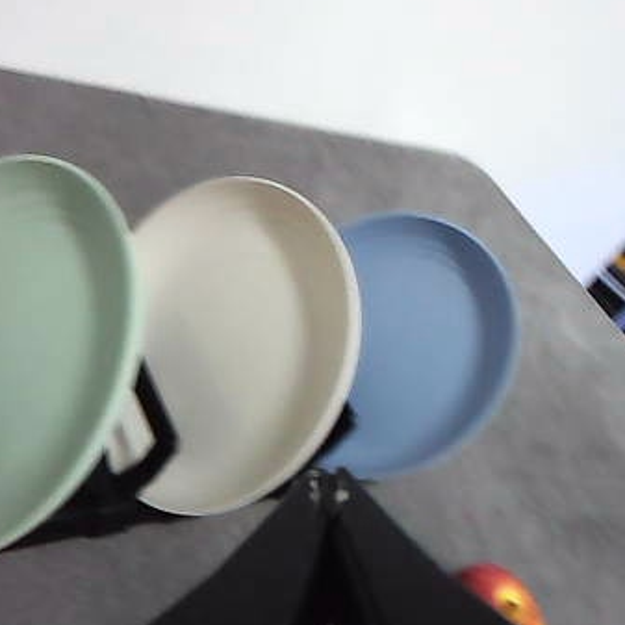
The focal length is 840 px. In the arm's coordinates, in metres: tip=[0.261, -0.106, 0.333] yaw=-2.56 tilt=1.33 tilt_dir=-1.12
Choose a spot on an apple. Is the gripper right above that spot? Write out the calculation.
Apple: at (488, 581)
Going straight down, the gripper lands: below the image
Gap right in the image ~ 0.256 m
Gap up in the image ~ 0.247 m
Image right, in the arm's axes = (cos(yaw), sin(yaw)) = (cos(-2.56), sin(-2.56)) = (-0.836, -0.549)
Image up, in the arm's axes = (-sin(yaw), cos(yaw)) = (0.549, -0.836)
Move = gap right * image right + gap up * image up = 0.256 * (-0.836, -0.549) + 0.247 * (0.549, -0.836) = (-0.078, -0.347) m
Goal = tip + move = (0.261, -0.106) + (-0.078, -0.347) = (0.183, -0.453) m
Length of the move = sqrt((-0.078)**2 + (-0.347)**2) = 0.356 m
Lined up (within 0.02 m)? 0.356 >= 0.02, so no
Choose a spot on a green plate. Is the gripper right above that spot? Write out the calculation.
Green plate: at (2, 303)
Going straight down, the gripper lands: below the image
Gap right in the image ~ -0.078 m
Gap up in the image ~ 0.273 m
Image right, in the arm's axes = (cos(yaw), sin(yaw)) = (cos(-2.56), sin(-2.56)) = (-0.836, -0.549)
Image up, in the arm's axes = (-sin(yaw), cos(yaw)) = (0.549, -0.836)
Move = gap right * image right + gap up * image up = -0.078 * (-0.836, -0.549) + 0.273 * (0.549, -0.836) = (0.215, -0.185) m
Goal = tip + move = (0.261, -0.106) + (0.215, -0.185) = (0.476, -0.291) m
Length of the move = sqrt(0.215**2 + (-0.185)**2) = 0.284 m
Lined up (within 0.02 m)? 0.284 >= 0.02, so no
